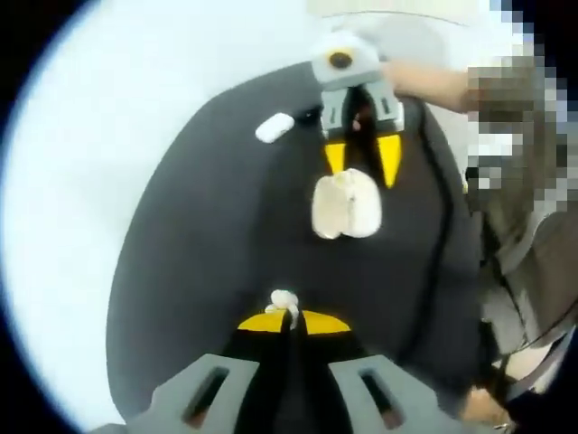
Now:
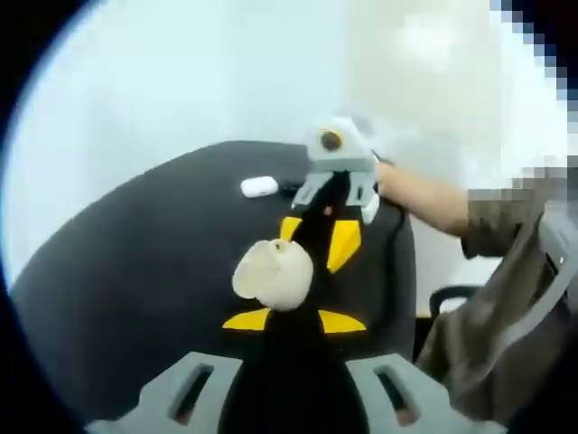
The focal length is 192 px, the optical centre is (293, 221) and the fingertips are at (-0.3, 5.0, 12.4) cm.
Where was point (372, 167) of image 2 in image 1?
[383, 74]
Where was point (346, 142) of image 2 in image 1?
[356, 58]
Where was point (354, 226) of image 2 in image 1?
[397, 140]
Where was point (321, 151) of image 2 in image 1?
[331, 72]
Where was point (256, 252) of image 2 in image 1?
[325, 190]
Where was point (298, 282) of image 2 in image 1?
[373, 207]
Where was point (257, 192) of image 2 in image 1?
[278, 132]
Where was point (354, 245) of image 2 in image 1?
[399, 154]
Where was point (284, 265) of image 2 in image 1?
[356, 195]
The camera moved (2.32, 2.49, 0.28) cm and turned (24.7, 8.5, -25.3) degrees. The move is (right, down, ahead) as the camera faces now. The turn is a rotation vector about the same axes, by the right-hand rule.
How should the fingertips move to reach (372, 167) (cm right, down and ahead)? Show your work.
In image 1: (383, 74)
Lens distortion: too large to triangulate
Depth ≈ 20.3 cm
Right of the camera ≈ 9.1 cm
Down from the camera ≈ -6.2 cm
Offset = (right, down, depth) - fingertips = (9.1, -6.2, 20.3) - (-0.3, 5.0, 12.4) = (9.4, -11.2, 7.9) cm
Would closing now pinch that exact spot? no
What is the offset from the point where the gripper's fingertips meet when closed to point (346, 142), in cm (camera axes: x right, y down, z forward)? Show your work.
In image 1: (356, 58)
Lens distortion: too large to triangulate
Depth ≈ 18.9 cm
Right of the camera ≈ 5.7 cm
Down from the camera ≈ -8.5 cm
Offset = (right, down, depth) - fingertips = (5.7, -8.5, 18.9) - (-0.3, 5.0, 12.4) = (6.0, -13.5, 6.5) cm
Would closing now pinch that exact spot? no
